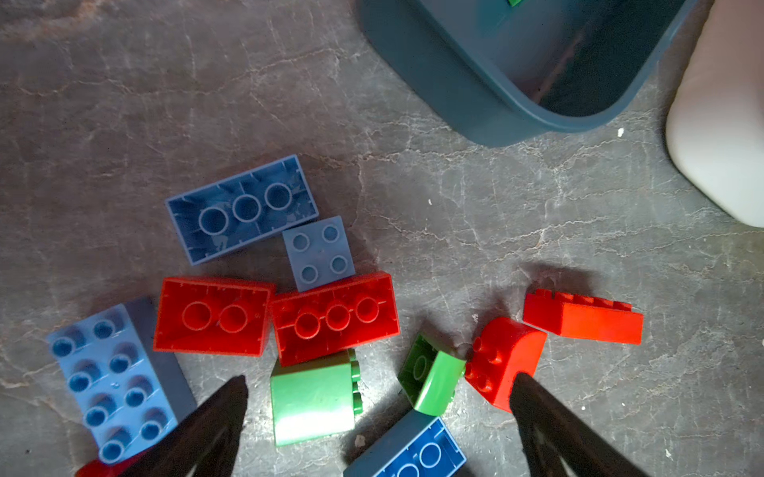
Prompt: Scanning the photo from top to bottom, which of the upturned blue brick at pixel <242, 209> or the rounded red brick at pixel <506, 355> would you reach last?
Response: the rounded red brick

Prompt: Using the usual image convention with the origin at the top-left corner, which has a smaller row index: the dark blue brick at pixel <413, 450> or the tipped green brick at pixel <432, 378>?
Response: the tipped green brick

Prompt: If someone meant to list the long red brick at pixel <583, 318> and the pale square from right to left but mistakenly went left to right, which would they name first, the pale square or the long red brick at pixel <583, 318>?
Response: the pale square

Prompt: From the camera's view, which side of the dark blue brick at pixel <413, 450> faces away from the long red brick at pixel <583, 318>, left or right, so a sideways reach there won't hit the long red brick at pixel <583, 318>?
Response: left

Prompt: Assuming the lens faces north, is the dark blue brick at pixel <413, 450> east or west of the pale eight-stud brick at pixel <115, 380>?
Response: east

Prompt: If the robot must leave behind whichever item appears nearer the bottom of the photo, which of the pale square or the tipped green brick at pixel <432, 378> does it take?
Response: the pale square

